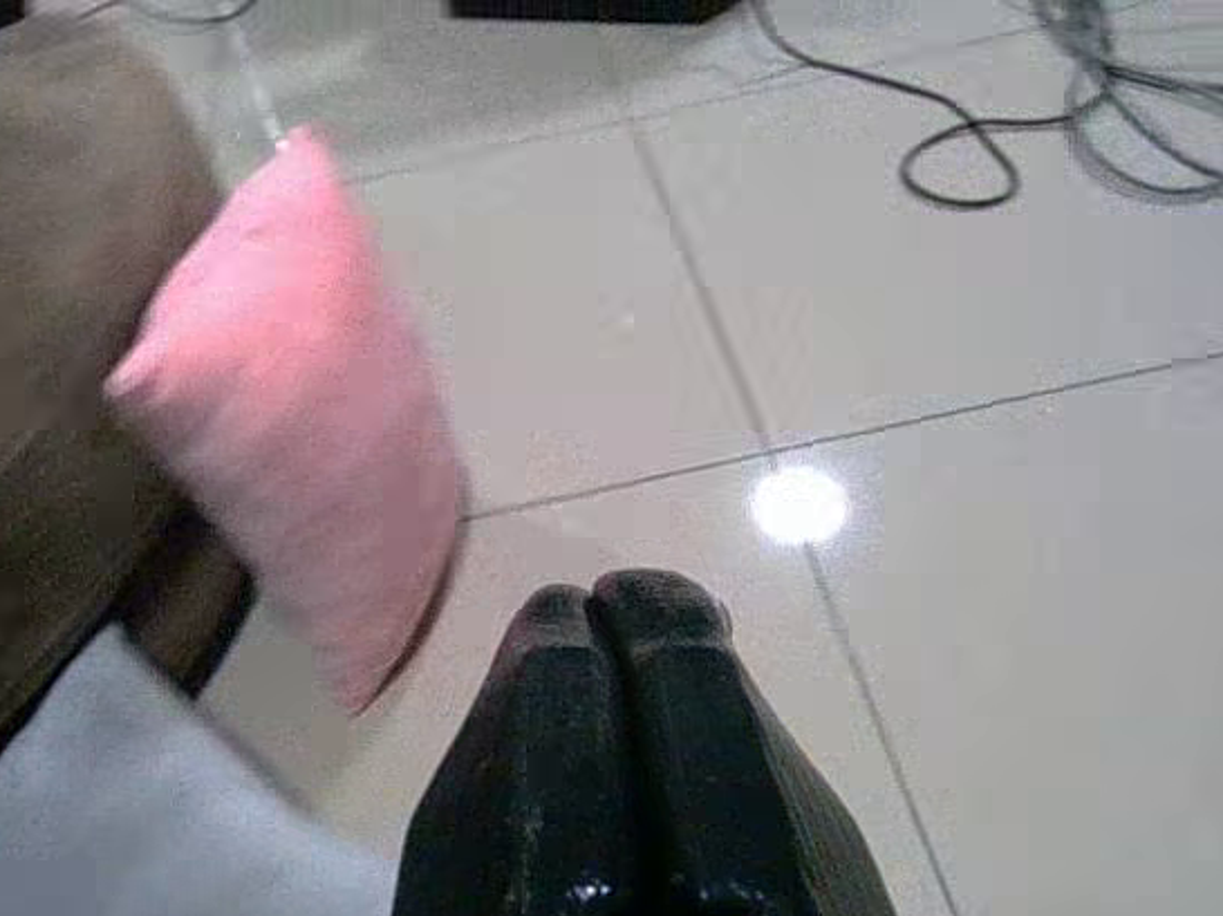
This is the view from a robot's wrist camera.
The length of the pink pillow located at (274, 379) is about 0.315 meters.
